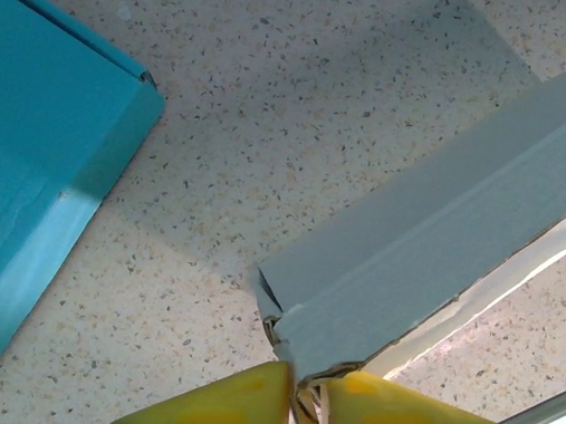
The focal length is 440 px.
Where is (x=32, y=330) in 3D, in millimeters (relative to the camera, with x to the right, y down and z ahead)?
(-126, 60, 220)

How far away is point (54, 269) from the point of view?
0.216 metres

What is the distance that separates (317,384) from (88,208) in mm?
170

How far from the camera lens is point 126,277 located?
224 mm

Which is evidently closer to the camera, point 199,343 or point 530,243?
point 530,243

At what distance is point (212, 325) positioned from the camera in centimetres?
22.6

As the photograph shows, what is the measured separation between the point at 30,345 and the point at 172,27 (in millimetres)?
178

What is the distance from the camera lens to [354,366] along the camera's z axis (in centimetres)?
8.3

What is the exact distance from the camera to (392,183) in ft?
0.738

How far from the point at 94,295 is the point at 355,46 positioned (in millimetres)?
191

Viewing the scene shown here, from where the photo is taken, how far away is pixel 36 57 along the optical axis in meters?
0.197

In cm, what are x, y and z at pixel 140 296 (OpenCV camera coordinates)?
(-7.3, 4.3, 22.5)

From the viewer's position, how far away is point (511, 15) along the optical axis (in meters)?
0.248

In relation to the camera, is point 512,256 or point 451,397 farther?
point 451,397

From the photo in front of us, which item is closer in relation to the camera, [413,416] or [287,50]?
[413,416]

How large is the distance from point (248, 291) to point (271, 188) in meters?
0.056

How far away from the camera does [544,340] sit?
0.238 metres
